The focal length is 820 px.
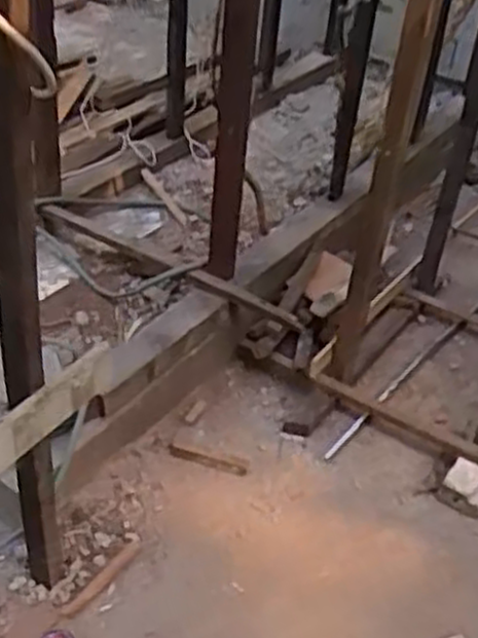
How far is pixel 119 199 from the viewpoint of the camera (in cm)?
270.2

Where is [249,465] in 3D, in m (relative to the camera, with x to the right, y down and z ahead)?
(0.026, 0.380, 2.089)

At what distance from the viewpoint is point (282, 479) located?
2.069 metres

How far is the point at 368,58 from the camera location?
2.714 m

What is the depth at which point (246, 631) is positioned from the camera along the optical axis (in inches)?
68.27

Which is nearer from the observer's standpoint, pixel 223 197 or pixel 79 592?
pixel 79 592

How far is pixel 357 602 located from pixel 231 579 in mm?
284

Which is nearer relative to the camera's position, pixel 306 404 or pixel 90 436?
pixel 90 436

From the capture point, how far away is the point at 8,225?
1256mm

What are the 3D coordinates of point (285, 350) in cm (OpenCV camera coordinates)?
(13.0, 9.5, 235.0)

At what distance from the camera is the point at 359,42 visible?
8.861 ft

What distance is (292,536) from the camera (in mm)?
1951

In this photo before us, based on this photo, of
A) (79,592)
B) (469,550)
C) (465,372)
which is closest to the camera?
(79,592)

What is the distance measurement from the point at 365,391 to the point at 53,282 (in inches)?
36.61

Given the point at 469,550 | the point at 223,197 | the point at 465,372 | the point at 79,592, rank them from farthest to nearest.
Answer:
the point at 465,372 → the point at 223,197 → the point at 469,550 → the point at 79,592

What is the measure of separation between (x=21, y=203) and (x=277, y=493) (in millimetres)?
1102

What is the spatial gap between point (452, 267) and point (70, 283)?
134.1 cm

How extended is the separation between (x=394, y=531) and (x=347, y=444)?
0.286 meters

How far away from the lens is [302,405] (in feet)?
7.470

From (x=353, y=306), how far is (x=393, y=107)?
621 mm

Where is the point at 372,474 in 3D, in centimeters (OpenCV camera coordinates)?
(34.3, 40.4, 212.0)

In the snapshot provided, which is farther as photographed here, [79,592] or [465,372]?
[465,372]

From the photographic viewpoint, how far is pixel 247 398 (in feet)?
7.515
